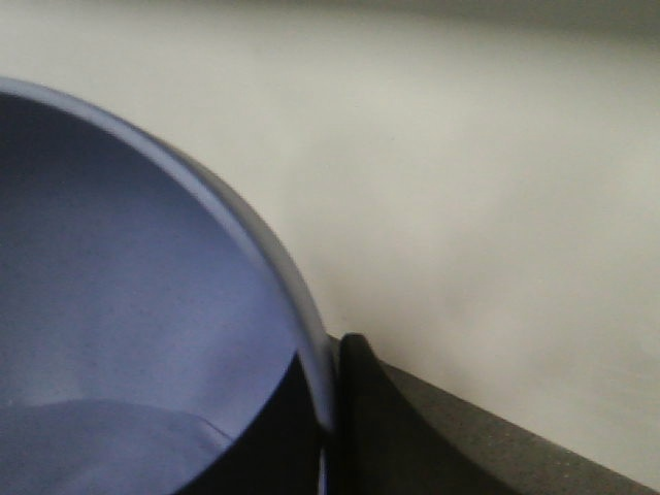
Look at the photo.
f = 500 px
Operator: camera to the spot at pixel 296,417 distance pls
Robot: Approx. 3.1 inches
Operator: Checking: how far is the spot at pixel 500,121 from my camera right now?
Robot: Approx. 11.1 inches
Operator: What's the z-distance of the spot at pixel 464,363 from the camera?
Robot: Approx. 15.5 inches
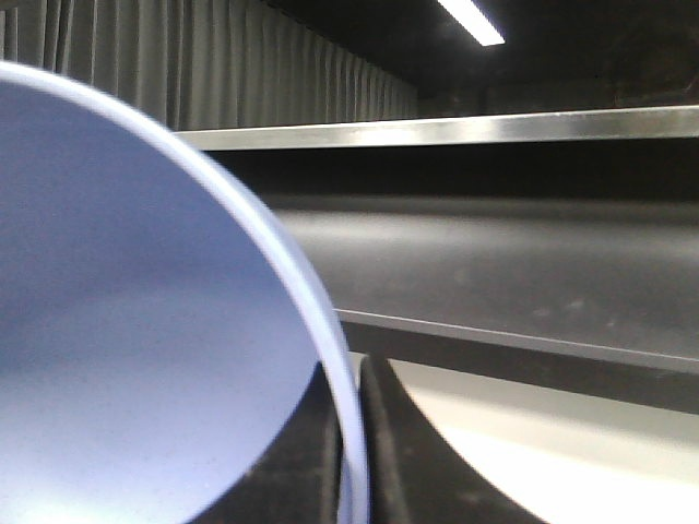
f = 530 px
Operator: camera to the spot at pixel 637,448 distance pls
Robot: Approx. 12.2 inches
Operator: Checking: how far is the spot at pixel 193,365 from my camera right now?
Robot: Approx. 5.8 inches
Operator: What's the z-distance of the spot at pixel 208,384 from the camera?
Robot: Approx. 5.7 inches
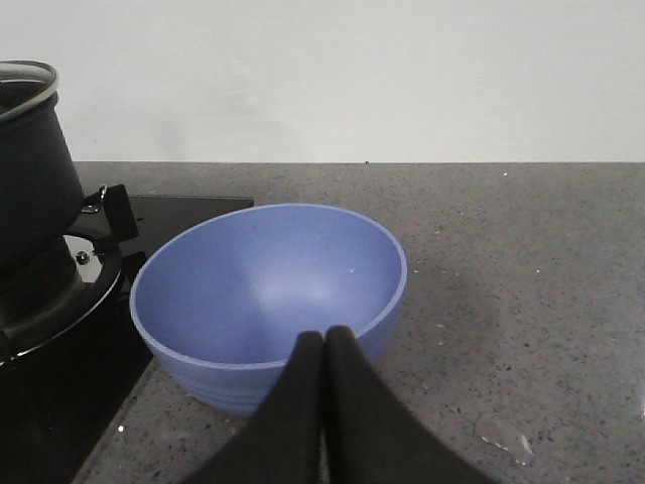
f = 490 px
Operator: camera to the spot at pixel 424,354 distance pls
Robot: Approx. 12.0 inches
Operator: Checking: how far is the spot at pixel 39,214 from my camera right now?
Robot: Approx. 12.4 inches
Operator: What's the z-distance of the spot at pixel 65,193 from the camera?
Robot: Approx. 13.4 inches
